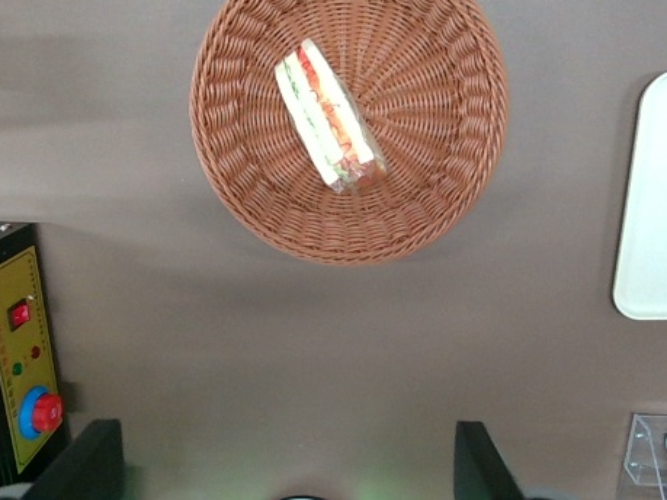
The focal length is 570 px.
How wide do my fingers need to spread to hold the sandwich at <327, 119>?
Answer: Probably around 5.4 cm.
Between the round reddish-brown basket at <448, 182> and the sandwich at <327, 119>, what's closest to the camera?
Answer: The nearer one is the sandwich.
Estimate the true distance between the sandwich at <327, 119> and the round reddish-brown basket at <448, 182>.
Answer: Approximately 15.0 cm.
